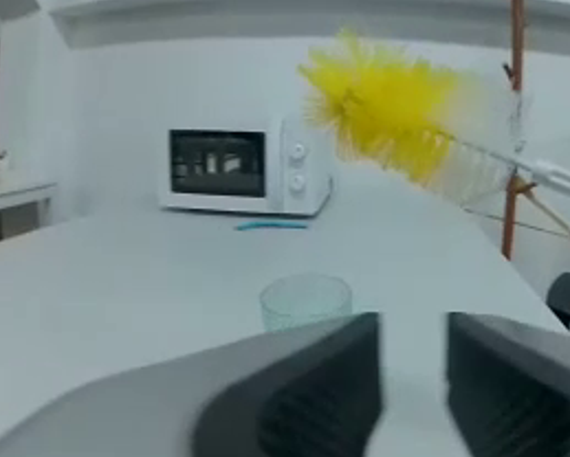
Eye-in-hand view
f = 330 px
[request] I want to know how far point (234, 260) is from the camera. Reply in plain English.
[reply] About 24.8 inches.
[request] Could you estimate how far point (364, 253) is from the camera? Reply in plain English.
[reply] It's 24.6 inches away.
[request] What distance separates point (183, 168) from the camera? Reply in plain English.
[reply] Estimated at 35.3 inches.
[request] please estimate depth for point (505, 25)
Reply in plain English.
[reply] 32.9 inches or so.
